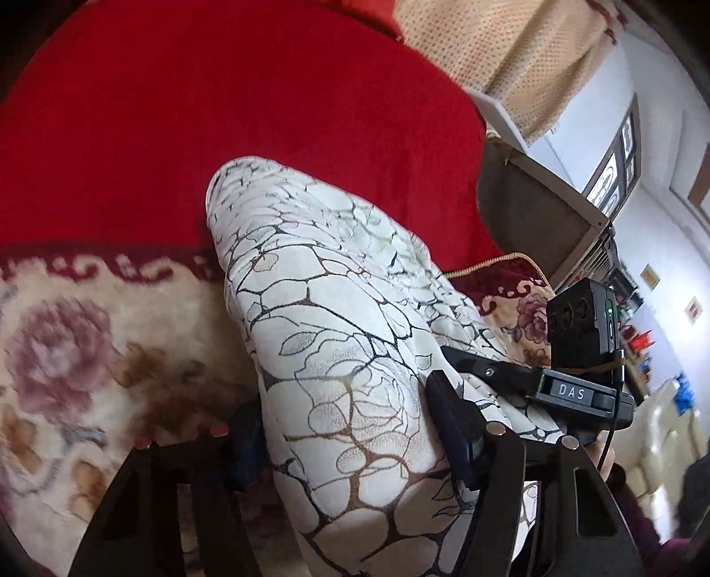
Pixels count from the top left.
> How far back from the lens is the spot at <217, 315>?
23.0cm
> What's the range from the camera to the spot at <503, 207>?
81.0cm
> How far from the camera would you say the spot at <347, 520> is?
6.9cm
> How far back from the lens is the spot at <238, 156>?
34.6cm
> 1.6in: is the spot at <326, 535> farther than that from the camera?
Yes
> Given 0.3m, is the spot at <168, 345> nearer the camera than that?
Yes
